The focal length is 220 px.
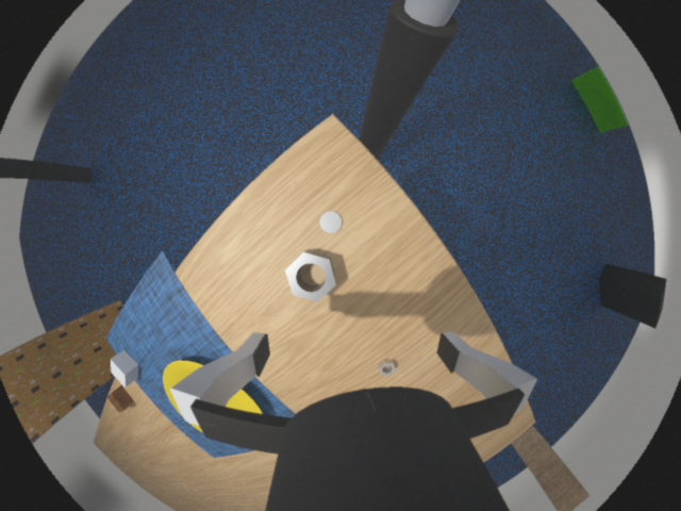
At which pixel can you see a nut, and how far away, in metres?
(304,287), 0.194 metres

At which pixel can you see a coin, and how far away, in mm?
(330,221), 198 mm

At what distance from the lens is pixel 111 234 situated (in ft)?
3.119

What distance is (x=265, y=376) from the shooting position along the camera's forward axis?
0.732ft

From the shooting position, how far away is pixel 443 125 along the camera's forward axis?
0.886 metres

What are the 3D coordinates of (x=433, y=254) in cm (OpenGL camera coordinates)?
(9.0, 0.1, -20.4)

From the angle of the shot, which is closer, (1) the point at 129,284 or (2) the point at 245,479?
(2) the point at 245,479

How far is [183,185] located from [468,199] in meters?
1.426

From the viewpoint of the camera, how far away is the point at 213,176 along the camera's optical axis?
919mm

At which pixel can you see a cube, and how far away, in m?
(125, 368), 0.199 m

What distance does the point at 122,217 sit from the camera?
36.89 inches

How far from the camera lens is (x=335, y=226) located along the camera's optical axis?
198mm

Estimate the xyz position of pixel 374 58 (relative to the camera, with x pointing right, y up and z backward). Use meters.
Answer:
(0.172, 1.014, -0.832)

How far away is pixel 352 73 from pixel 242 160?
26.99 inches

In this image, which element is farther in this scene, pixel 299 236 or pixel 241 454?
pixel 241 454

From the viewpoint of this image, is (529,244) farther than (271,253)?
Yes

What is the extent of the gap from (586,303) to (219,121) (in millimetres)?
2899

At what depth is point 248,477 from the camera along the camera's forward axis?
266 millimetres

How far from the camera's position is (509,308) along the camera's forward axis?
101.6 centimetres

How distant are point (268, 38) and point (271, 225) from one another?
1.383 meters
